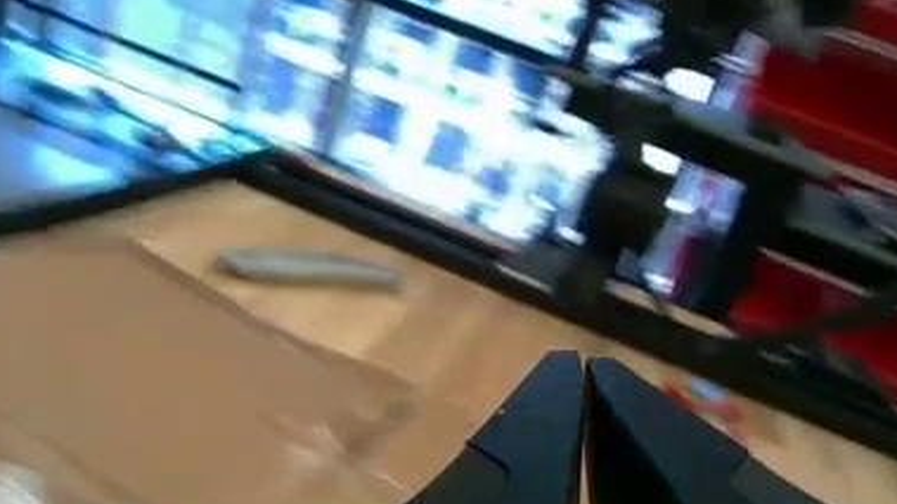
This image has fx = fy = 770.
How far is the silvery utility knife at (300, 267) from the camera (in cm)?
64.6
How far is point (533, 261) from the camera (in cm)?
78.6
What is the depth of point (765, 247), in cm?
114.1
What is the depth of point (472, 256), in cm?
75.7
